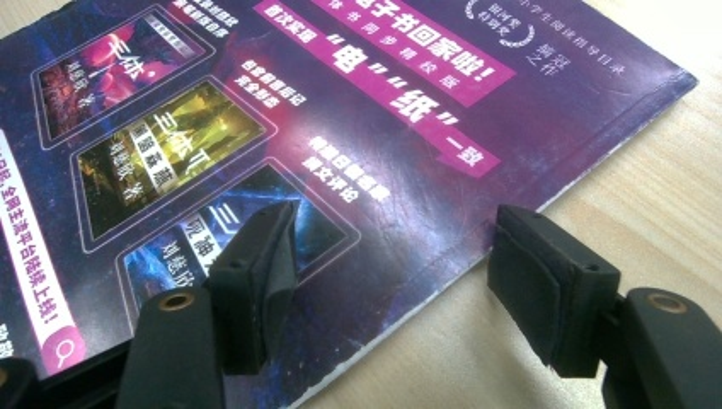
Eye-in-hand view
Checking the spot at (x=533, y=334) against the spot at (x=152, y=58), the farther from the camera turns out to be the spot at (x=152, y=58).
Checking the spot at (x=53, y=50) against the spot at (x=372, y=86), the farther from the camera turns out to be the spot at (x=53, y=50).
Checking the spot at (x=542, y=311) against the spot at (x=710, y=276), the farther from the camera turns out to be the spot at (x=710, y=276).
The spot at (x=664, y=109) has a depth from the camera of 0.127 meters.
